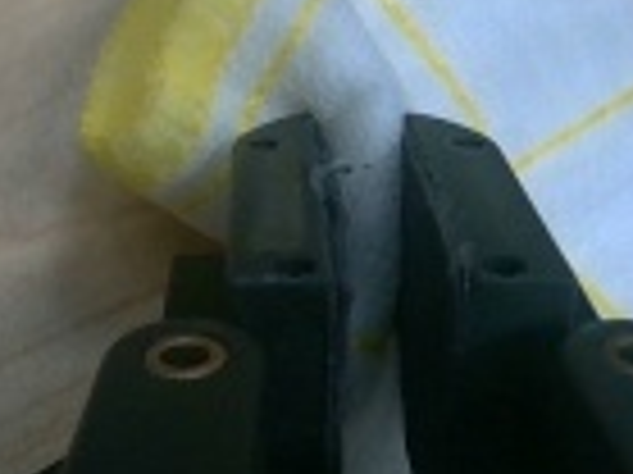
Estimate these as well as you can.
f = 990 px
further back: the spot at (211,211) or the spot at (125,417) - The spot at (211,211).
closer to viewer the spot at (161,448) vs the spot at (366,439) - The spot at (161,448).
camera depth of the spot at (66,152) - 0.114 metres.
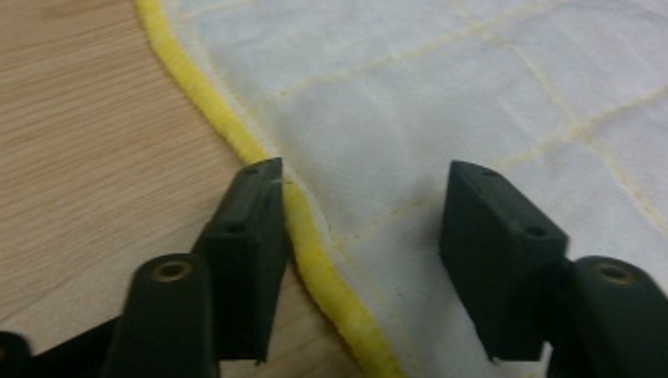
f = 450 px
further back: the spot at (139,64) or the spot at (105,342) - The spot at (139,64).
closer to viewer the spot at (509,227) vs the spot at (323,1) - The spot at (509,227).
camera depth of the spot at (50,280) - 0.103 metres.
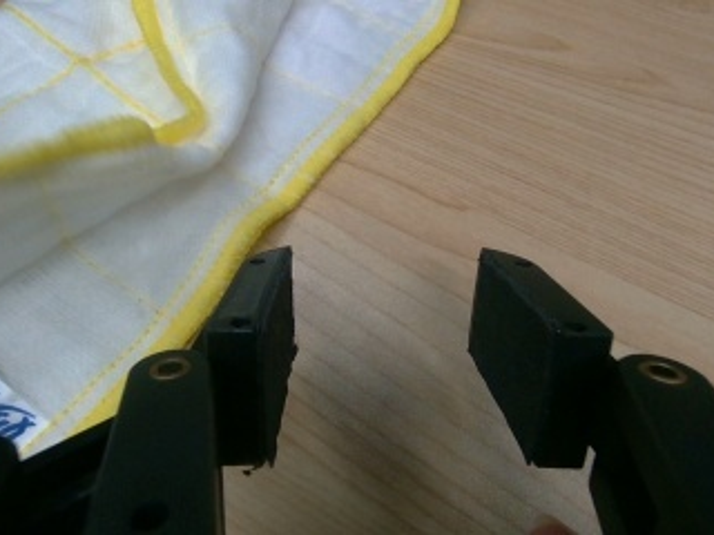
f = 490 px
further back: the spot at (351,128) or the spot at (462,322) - The spot at (351,128).
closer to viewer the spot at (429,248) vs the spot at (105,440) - The spot at (105,440).
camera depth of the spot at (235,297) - 0.081 metres.
